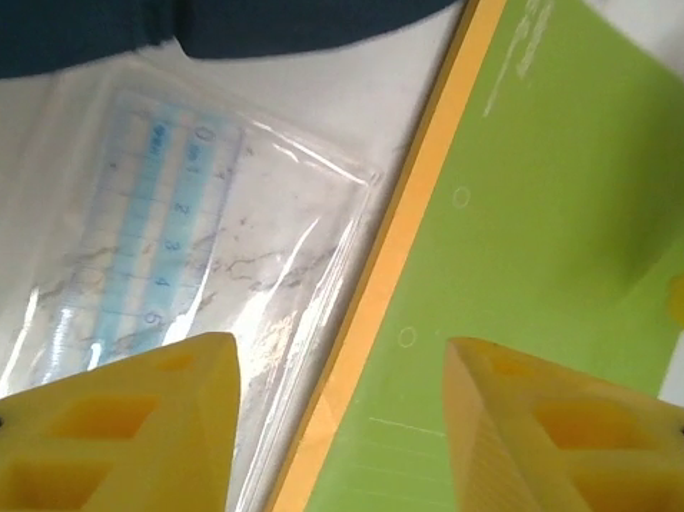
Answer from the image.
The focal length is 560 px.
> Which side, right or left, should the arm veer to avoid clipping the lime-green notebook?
Left.
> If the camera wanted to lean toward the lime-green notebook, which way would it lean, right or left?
Right.
